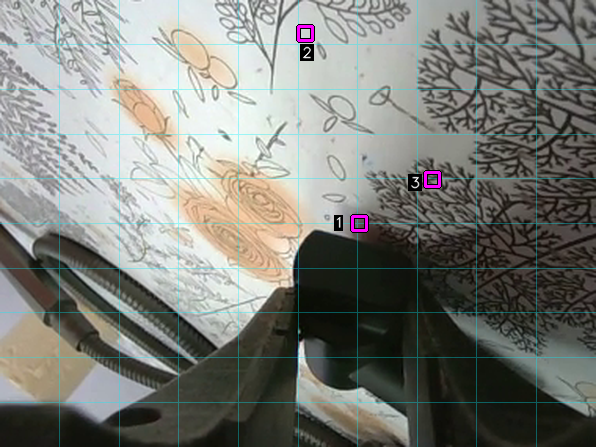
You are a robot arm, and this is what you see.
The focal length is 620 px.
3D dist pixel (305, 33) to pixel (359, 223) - 5.2 cm.
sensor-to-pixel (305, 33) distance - 9.9 cm.
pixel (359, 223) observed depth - 14.0 cm.
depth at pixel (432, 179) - 10.9 cm.
